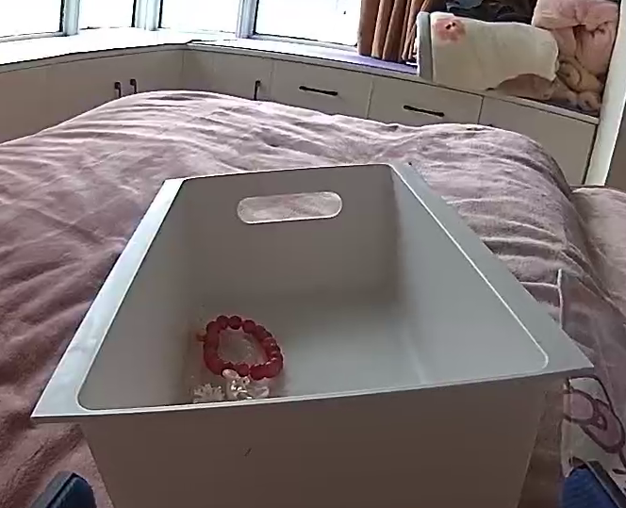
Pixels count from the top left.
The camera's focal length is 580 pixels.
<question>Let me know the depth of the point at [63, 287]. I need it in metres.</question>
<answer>That's 0.433 m.</answer>
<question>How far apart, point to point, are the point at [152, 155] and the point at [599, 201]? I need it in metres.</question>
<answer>Just about 0.662 m.</answer>
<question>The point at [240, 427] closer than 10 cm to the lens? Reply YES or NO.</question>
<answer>NO.</answer>
